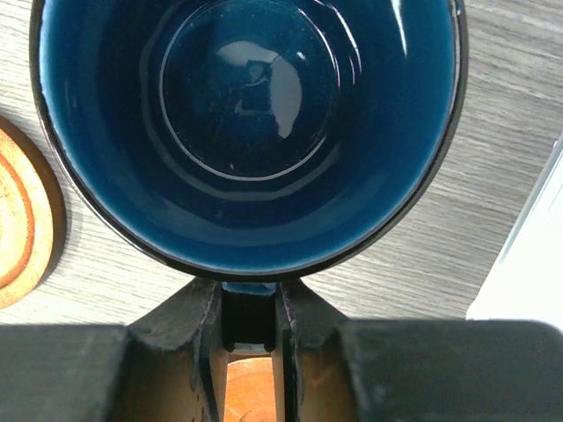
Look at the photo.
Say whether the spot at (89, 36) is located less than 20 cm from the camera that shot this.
yes
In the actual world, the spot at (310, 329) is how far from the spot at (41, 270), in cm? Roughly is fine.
That's roughly 16 cm.
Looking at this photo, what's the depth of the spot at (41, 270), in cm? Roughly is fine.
Maybe 18 cm.
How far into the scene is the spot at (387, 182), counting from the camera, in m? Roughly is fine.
Roughly 0.11 m.
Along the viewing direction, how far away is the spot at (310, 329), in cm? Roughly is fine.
The spot at (310, 329) sits about 8 cm away.
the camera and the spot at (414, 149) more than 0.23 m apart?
no
